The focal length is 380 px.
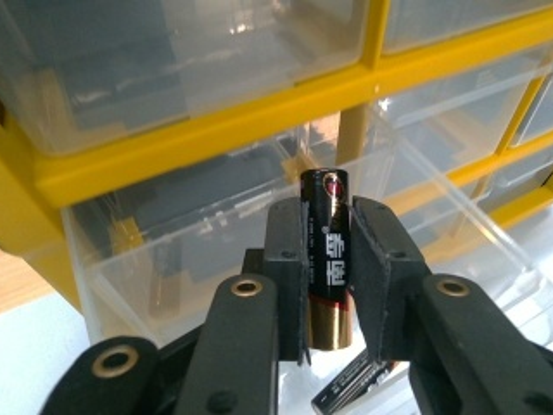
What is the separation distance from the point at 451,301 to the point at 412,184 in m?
0.078

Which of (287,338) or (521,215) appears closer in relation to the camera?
(287,338)

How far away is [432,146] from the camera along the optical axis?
0.203 m

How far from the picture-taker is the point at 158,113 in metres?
0.118

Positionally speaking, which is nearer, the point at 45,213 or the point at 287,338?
the point at 287,338

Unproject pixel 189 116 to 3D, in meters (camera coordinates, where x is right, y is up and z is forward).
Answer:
(-0.028, 0.030, 0.123)

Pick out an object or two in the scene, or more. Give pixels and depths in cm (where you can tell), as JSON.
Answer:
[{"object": "black-and-gold battery", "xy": [327, 260], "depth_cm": 9.2}, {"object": "open drawer", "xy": [472, 260]}]

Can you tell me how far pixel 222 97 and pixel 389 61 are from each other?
67 millimetres

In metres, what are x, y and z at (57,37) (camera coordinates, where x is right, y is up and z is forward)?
(-0.055, 0.043, 0.095)

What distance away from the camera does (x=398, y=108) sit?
0.510ft

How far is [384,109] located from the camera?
0.152 meters

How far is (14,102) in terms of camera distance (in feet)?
0.326

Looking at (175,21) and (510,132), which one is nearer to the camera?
(175,21)

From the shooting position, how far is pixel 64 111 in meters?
0.106

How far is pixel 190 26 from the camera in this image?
10.8 cm

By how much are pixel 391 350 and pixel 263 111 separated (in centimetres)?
8.5

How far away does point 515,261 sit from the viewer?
0.107 m

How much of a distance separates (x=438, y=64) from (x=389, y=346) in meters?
0.120
